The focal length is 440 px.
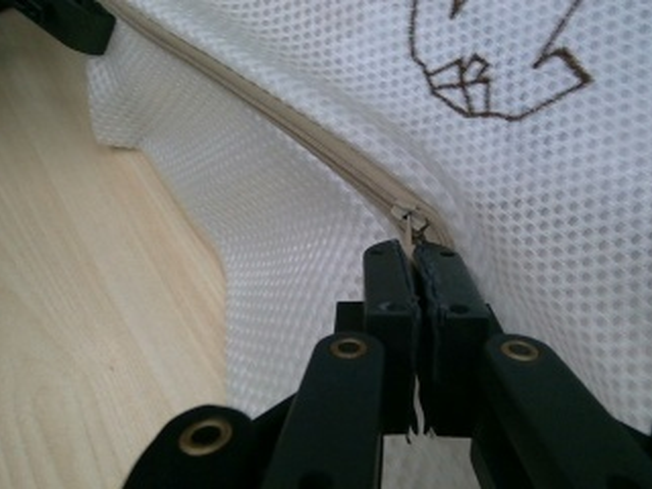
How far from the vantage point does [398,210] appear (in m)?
0.105

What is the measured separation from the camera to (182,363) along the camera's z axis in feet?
0.541

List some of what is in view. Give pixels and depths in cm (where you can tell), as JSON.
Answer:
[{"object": "emblem", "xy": [487, 62]}, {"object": "beige zipper", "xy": [300, 127], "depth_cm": 12.5}]

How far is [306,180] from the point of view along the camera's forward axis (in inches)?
5.39

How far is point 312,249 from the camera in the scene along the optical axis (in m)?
0.140

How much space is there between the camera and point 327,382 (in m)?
0.063

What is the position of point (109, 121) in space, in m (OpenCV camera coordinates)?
(-0.100, -0.057, 0.214)

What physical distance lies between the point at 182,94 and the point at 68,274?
87 millimetres

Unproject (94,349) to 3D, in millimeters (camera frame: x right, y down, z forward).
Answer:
(-86, 39, 172)

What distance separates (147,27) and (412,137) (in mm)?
118

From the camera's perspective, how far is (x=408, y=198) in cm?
10.2

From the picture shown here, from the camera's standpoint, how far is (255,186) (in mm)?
161

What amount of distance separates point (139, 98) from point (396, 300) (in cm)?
16.9

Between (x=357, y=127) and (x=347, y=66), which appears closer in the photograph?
(x=357, y=127)

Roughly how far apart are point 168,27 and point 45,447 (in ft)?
0.503

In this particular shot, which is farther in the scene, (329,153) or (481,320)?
(329,153)

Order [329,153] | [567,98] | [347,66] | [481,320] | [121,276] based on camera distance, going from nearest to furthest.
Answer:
1. [481,320]
2. [567,98]
3. [329,153]
4. [347,66]
5. [121,276]

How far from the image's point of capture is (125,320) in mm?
176
